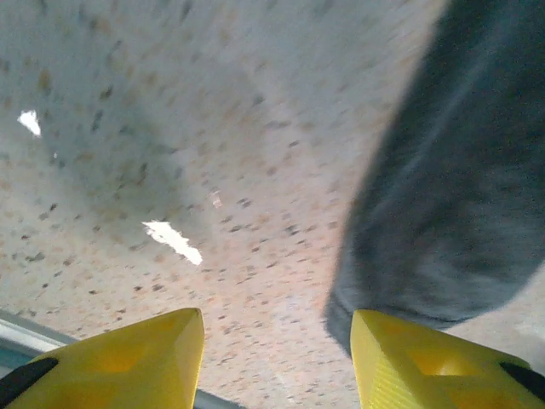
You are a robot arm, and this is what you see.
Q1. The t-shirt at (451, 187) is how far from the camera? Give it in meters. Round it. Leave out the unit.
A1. 0.13

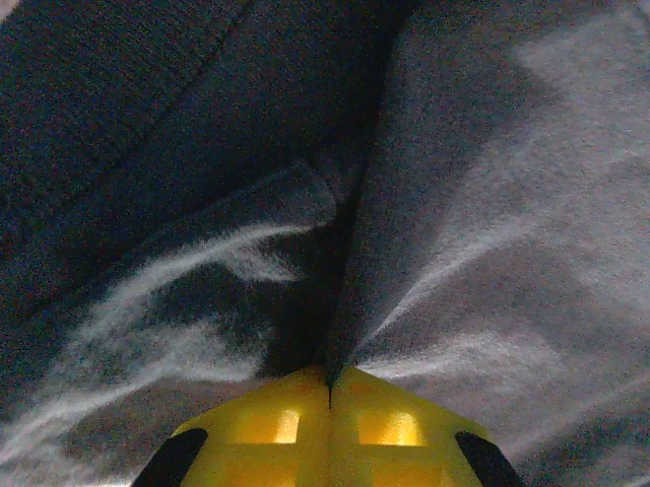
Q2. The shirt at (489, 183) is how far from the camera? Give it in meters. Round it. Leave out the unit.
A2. 0.09

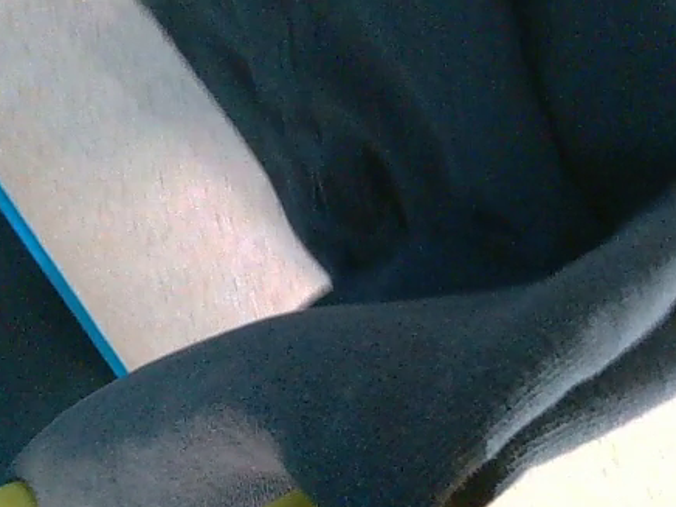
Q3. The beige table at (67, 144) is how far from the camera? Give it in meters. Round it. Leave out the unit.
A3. 0.47

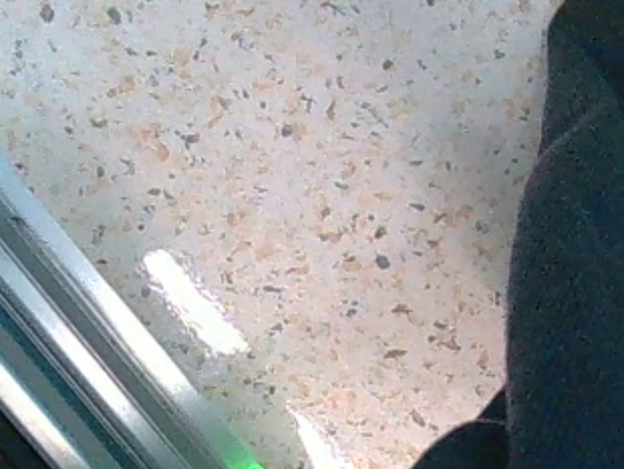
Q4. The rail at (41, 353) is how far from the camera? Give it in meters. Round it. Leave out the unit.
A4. 0.23

